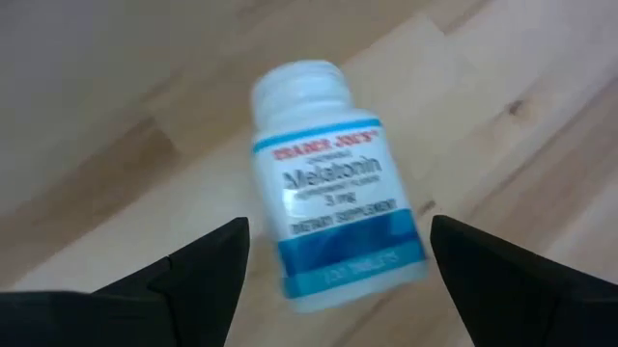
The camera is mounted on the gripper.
Projected onto the approach axis, the distance from the fingertips to the white cap at 305,81 comes to 23 millimeters.
Right now, the white bottle at 338,206 is 13 millimeters from the gripper tips.
In the left-right direction, the white cap at 305,81 is displaced from the claw by 13 millimeters left.
Seen from the wrist camera, the white cap at 305,81 sits off the gripper axis vertically, at 49 millimeters up.
